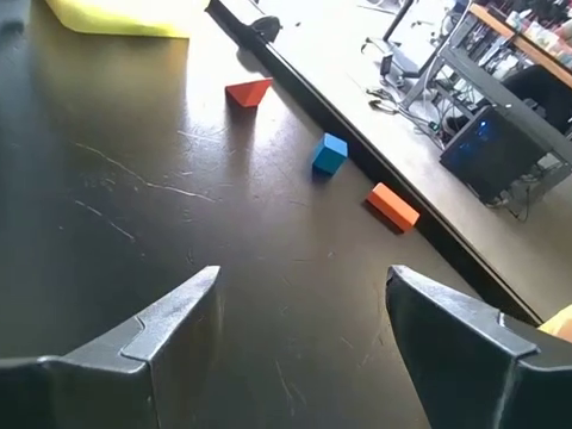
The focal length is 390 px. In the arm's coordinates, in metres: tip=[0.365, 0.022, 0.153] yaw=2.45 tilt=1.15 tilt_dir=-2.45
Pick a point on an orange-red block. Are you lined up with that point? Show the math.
Orange-red block: at (383, 198)
Where the gripper would land if lowered vertically: below the picture
Gap right in the picture ≈ 0.192 m
Gap up in the picture ≈ 0.258 m
Picture right, in the arm's axes = (cos(yaw), sin(yaw)) = (cos(2.45), sin(2.45)) = (-0.770, 0.638)
Picture up, in the arm's axes = (-sin(yaw), cos(yaw)) = (-0.638, -0.770)
Move = gap right × picture right + gap up × picture up = 0.192 × (-0.770, 0.638) + 0.258 × (-0.638, -0.770) = (-0.312, -0.076) m
New position = tip + move = (0.365, 0.022) + (-0.312, -0.076) = (0.053, -0.054) m
Length of the move = √((-0.312)² + (-0.076)²) = 0.321 m
Lined up (within 0.02 m)? 0.321 ≥ 0.02, so no
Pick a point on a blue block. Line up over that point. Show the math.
Blue block: at (330, 155)
Where the gripper would land if lowered vertically: below the picture
Gap right in the picture ≈ 0.122 m
Gap up in the picture ≈ 0.292 m
Picture right, in the arm's axes = (cos(yaw), sin(yaw)) = (cos(2.45), sin(2.45)) = (-0.770, 0.638)
Picture up, in the arm's axes = (-sin(yaw), cos(yaw)) = (-0.638, -0.770)
Move = gap right × picture right + gap up × picture up = 0.122 × (-0.770, 0.638) + 0.292 × (-0.638, -0.770) = (-0.280, -0.147) m
New position = tip + move = (0.365, 0.022) + (-0.280, -0.147) = (0.085, -0.125) m
Length of the move = √((-0.280)² + (-0.147)²) = 0.316 m
Lined up already (within 0.02 m)? 0.316 ≥ 0.02, so no
